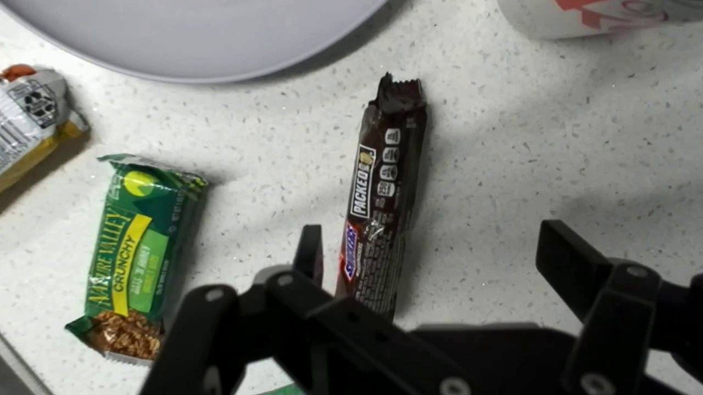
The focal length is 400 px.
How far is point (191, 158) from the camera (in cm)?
21.9
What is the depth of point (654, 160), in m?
0.20
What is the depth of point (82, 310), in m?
0.25
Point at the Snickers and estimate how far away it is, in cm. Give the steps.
Pixel: (384, 197)
Edges: (350, 190), (415, 201)
Size in pixels = √((415 - 350)² + (201 - 190)²) = 66 px
Actual size ≈ 3.3 cm
Distance = focal length · actual size / size in pixels = 400 · 3.3 / 66 = 20.0 cm
